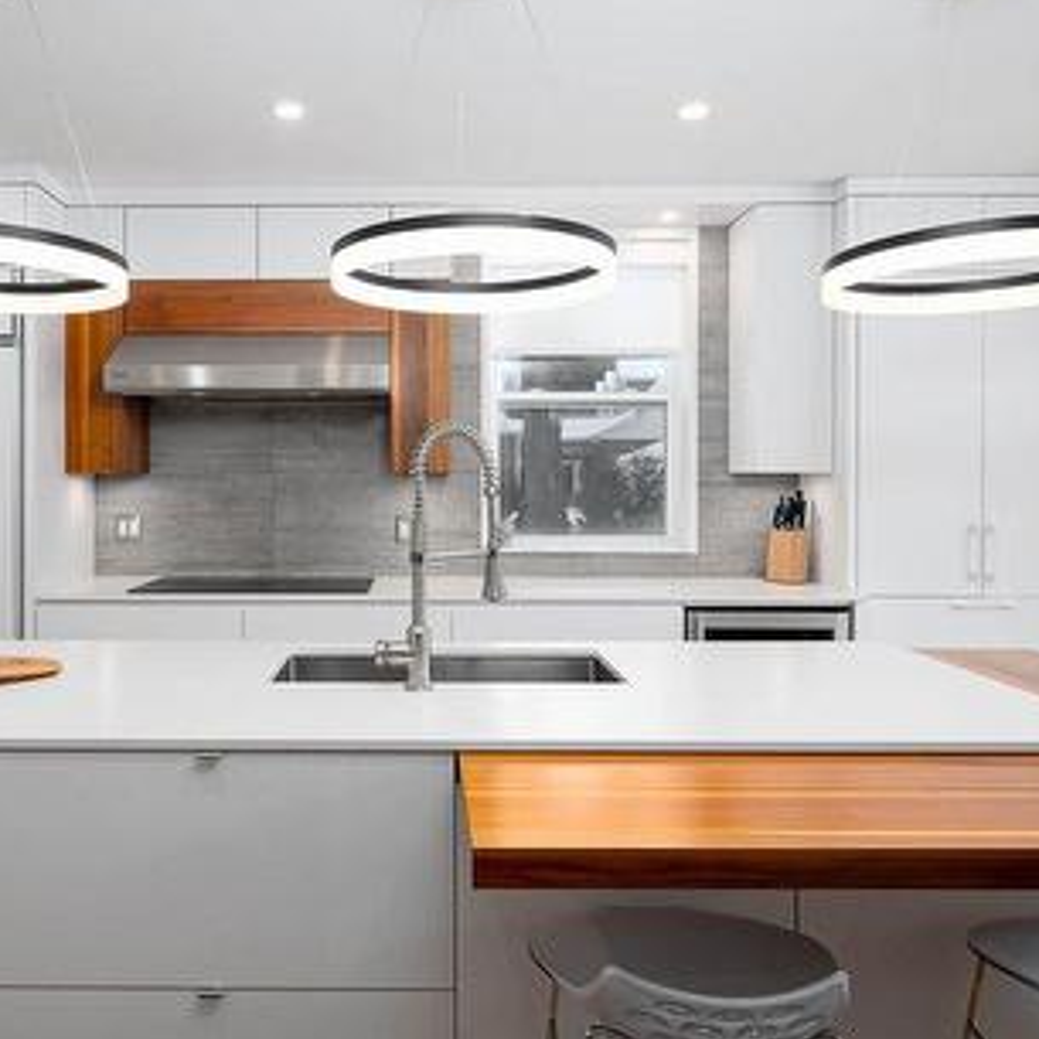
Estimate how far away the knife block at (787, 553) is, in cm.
381.2
